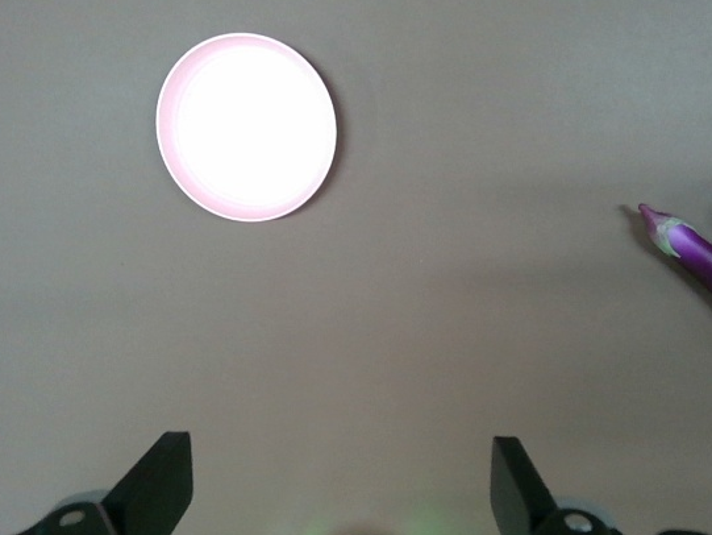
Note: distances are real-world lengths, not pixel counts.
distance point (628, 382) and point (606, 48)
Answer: 39.9 cm
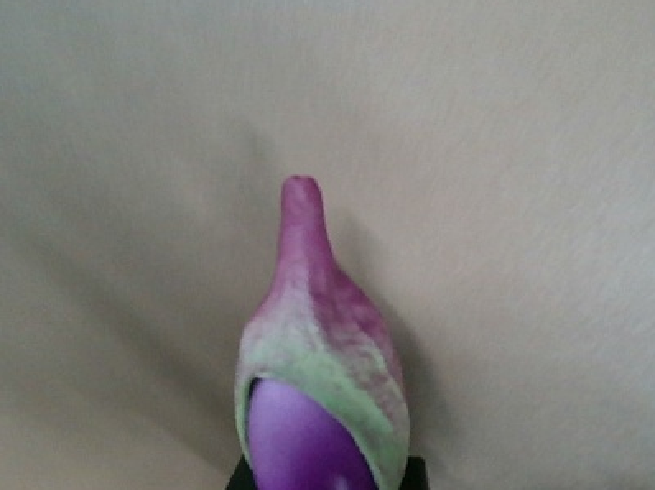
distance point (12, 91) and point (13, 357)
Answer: 7.0 cm
